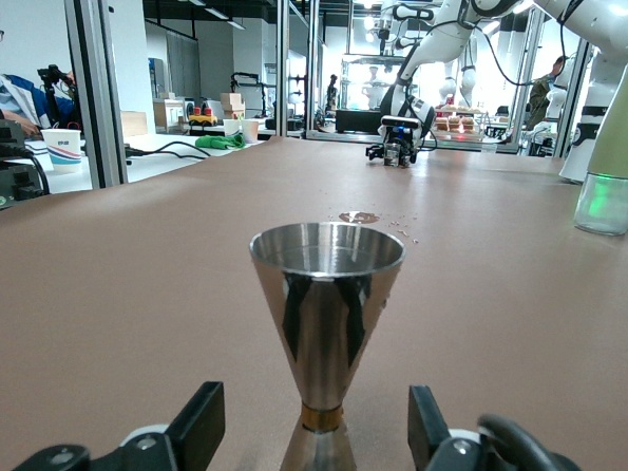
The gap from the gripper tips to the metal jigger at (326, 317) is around 70 millimetres.
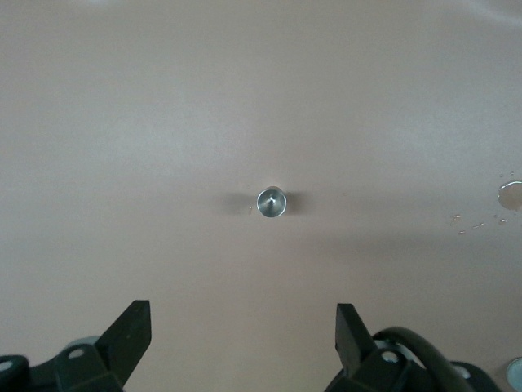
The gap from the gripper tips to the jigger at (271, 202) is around 392 millimetres.
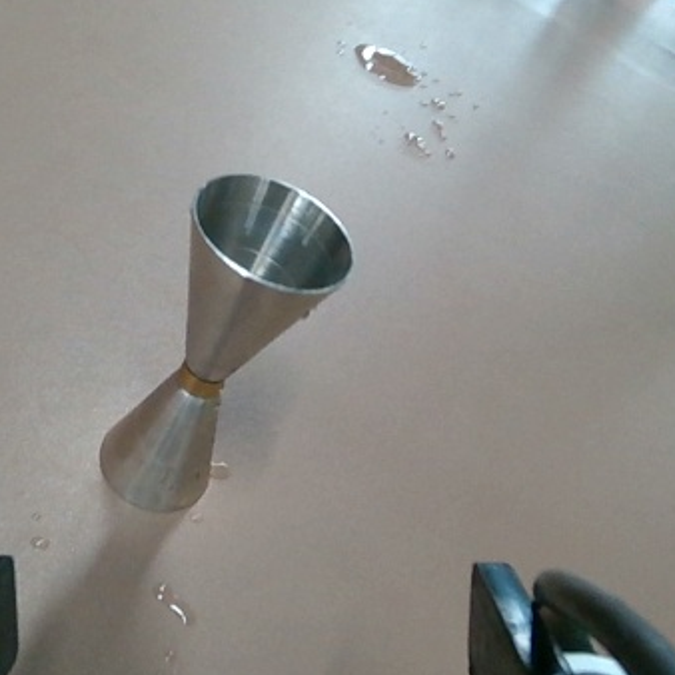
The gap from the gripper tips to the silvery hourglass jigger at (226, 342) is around 79 millimetres.
